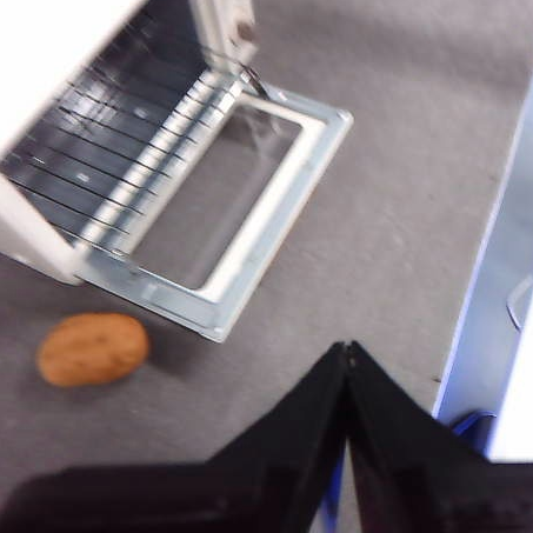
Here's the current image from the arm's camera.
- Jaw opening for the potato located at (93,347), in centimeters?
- 6.6 centimeters
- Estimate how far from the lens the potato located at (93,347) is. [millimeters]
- 475 millimeters
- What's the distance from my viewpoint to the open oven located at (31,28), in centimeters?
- 42.6 centimeters
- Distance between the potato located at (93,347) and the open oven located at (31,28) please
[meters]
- 0.268 meters
